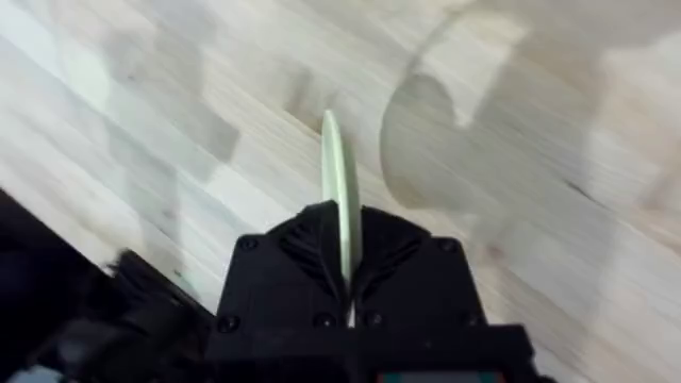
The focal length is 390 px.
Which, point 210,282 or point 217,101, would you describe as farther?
point 210,282

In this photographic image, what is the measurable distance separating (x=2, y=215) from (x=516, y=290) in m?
0.69

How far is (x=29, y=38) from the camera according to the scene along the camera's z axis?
463 millimetres

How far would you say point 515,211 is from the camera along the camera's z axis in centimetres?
32.9

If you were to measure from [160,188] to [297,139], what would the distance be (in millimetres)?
199

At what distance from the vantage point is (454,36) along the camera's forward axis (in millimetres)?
300

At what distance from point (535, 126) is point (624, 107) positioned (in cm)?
5.8

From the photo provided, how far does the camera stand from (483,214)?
33.9 centimetres

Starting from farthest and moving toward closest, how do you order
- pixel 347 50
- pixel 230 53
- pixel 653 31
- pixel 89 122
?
pixel 89 122, pixel 230 53, pixel 347 50, pixel 653 31

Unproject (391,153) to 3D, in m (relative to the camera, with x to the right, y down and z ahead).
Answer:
(0.041, -0.029, 0.350)

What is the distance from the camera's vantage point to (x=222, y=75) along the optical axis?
0.38m

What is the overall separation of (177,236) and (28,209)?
26.9 centimetres

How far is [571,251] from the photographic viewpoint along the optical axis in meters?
0.32

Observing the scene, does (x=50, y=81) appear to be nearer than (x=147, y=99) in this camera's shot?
No

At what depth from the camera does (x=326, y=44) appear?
338mm

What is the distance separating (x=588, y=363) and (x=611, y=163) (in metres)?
0.19

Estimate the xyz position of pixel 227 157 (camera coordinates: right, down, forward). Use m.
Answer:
(-0.126, -0.030, 0.415)

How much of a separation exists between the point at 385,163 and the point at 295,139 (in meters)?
0.09

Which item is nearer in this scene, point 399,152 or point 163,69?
point 399,152

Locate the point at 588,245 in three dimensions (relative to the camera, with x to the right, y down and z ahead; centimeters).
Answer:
(19.9, 4.9, 31.8)

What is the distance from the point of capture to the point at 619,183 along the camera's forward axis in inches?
11.62

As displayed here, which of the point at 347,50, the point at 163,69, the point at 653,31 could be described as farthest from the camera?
the point at 163,69

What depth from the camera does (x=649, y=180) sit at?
288mm
